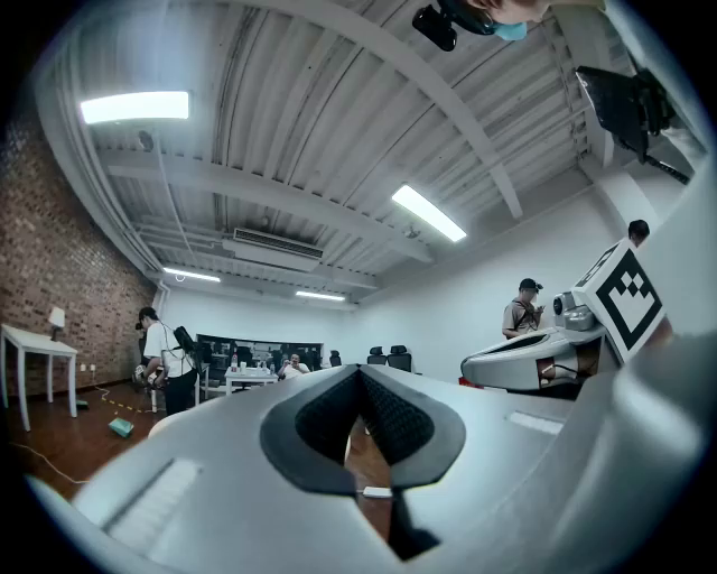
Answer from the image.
The spot at <269, 331> has a depth from the camera of 4.20 m.
The distance between the lens and the spot at <465, 205> is 2.10 m.
The distance between the lens and the spot at <510, 261> is 2.06 m.
